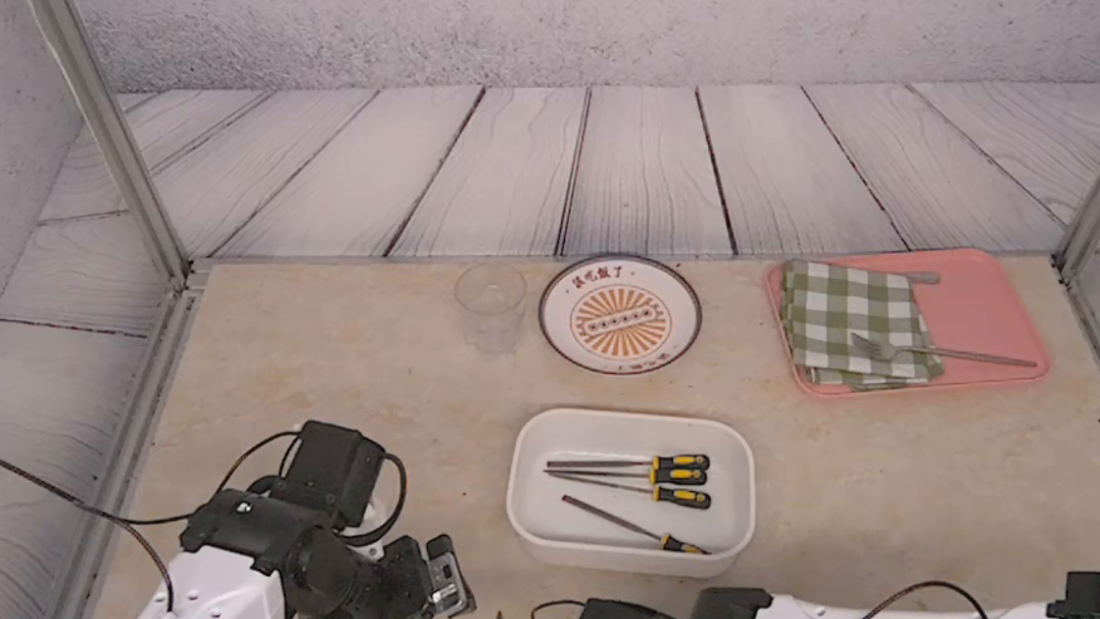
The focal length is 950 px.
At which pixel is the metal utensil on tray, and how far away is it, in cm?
(874, 349), 112.5 cm
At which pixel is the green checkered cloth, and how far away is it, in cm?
(824, 306), 116.8 cm
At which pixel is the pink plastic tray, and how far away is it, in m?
(980, 327), 1.161 m
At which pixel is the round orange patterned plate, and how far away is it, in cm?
(617, 312), 117.9 cm
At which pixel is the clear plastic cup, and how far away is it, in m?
(490, 298), 1.149 m
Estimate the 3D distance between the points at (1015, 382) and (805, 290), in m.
0.263
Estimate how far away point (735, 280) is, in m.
1.222
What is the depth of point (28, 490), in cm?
94.6
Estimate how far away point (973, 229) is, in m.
1.246
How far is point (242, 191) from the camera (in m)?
1.190
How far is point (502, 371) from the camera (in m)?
1.126
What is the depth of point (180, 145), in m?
1.139
